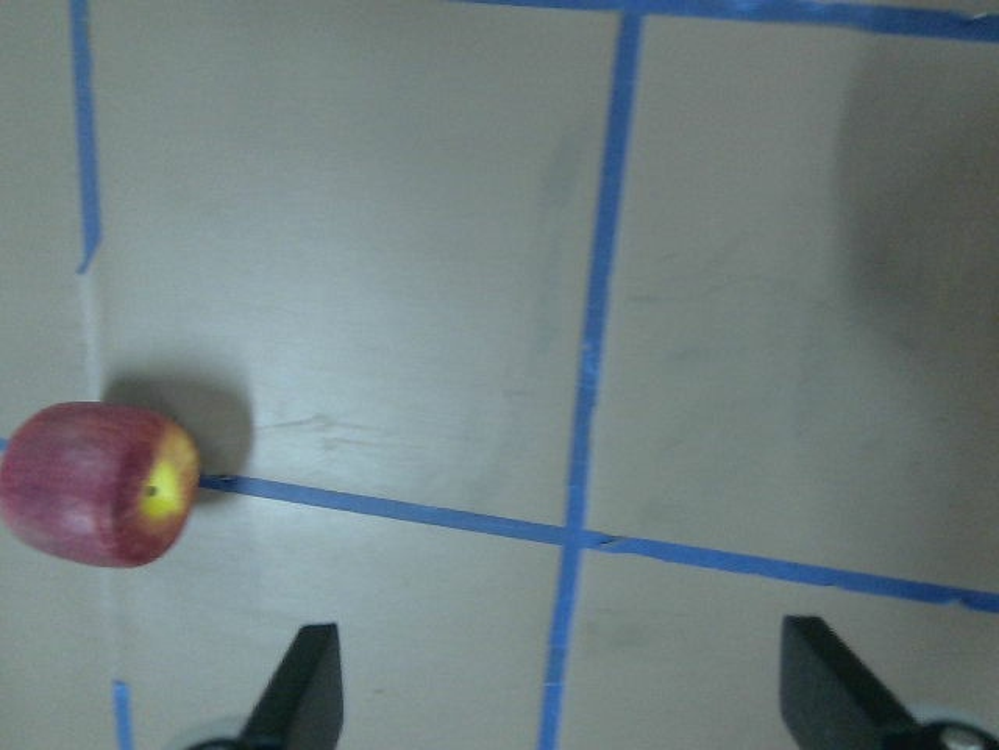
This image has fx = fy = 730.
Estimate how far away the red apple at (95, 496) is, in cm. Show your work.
Actual span ≈ 7.2 cm
Edge pixels: (88, 562), (107, 404)
Apparent span = sqrt((107 - 88)^2 + (562 - 404)^2) = 159 px
Distance = focal length * actual span / apparent span = 730 * 7.2 / 159 = 33.1 cm
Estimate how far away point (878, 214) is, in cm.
29.4
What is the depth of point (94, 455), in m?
0.320
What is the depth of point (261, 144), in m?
0.324
